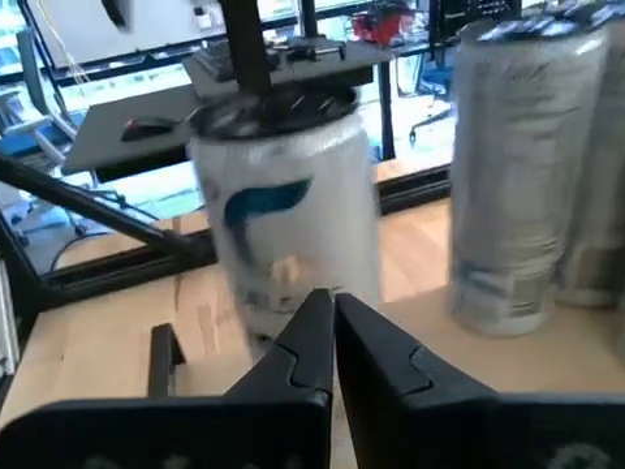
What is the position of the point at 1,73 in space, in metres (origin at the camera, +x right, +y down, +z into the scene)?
(-2.254, -1.166, 2.973)

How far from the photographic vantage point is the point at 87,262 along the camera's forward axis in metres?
0.625

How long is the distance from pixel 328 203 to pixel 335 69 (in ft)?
2.992

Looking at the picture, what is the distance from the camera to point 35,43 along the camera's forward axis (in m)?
2.601

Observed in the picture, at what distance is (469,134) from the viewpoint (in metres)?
0.190

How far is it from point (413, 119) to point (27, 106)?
277.6 centimetres

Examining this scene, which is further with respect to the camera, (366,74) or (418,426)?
(366,74)

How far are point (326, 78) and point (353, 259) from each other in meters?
0.897

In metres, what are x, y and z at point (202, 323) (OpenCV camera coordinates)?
(-0.133, 0.107, 0.505)

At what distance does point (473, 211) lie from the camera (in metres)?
0.207

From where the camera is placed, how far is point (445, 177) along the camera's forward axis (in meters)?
0.721

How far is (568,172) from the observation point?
0.186 m

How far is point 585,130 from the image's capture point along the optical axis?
180 millimetres

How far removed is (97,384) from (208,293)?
0.167 m

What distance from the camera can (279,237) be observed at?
130 millimetres

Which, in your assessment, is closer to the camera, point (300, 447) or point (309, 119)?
point (300, 447)

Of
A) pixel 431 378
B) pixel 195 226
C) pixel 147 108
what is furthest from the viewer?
pixel 147 108

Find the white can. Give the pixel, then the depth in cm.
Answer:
(529,171), 18.1 cm
